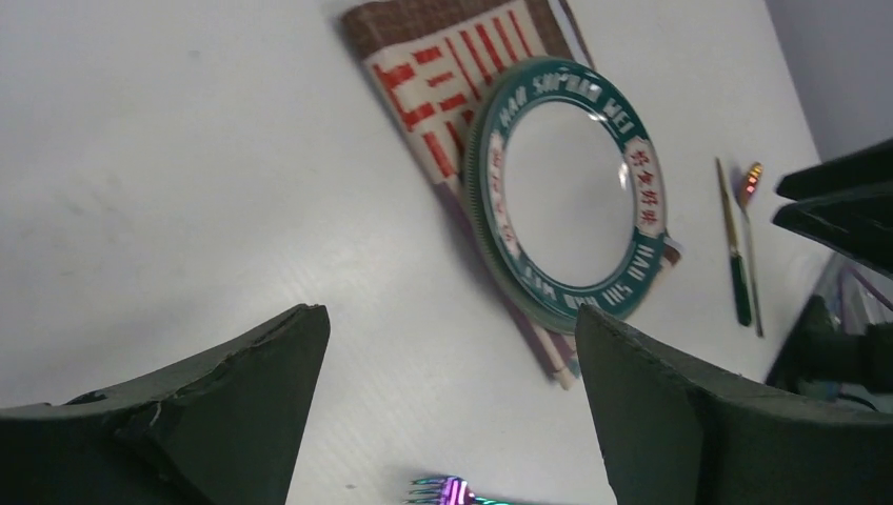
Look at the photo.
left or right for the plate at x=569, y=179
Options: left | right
right
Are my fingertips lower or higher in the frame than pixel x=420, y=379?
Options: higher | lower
higher
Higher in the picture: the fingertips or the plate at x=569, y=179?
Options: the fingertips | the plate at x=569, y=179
the plate at x=569, y=179
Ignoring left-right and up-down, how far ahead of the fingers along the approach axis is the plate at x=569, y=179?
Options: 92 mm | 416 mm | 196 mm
196 mm
